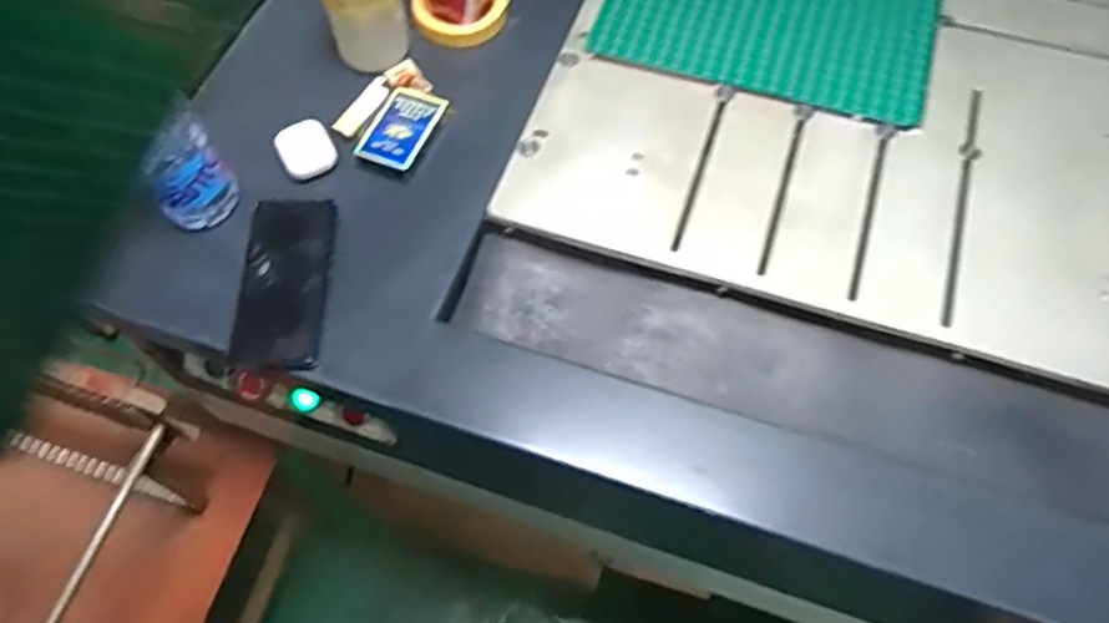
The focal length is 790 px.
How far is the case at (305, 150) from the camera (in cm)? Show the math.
Edges: (292, 123), (319, 176)
Physical span parallel to the image plane ≈ 5.7 cm
Apparent span = √((319 − 292)² + (176 − 123)²) = 59 px
Distance from the camera = focal length × physical span ÷ apparent span = 790 × 5.7 ÷ 59 = 76.3 cm
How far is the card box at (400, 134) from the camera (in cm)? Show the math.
Edges: (423, 92), (377, 164)
Physical span parallel to the image plane ≈ 8.4 cm
Apparent span = √((423 − 377)² + (164 − 92)²) = 85 px
Distance from the camera = focal length × physical span ÷ apparent span = 790 × 8.4 ÷ 85 = 78.1 cm
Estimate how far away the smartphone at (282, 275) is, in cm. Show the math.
Edges: (297, 200), (270, 367)
Physical span parallel to the image plane ≈ 15.2 cm
Apparent span = √((297 − 270)² + (367 − 200)²) = 169 px
Distance from the camera = focal length × physical span ÷ apparent span = 790 × 15.2 ÷ 169 = 71.1 cm
